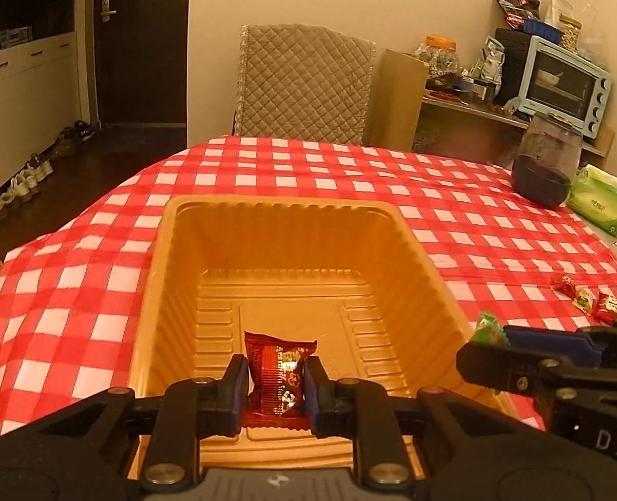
the point at (573, 208) z distance from camera (centimetres): 66.9
lens-to-point at (38, 378) distance (centimetres): 22.6
depth at the point at (216, 389) (centimetres): 10.0
est. distance the point at (504, 253) to the point at (302, 327) (centimetres): 31.5
the point at (302, 327) observed depth (centimetres): 31.5
the point at (370, 43) camera distance (centimetres): 112.7
measured depth of the point at (110, 127) (centimetres): 287.4
the point at (504, 253) distance to camera (centimetres): 46.7
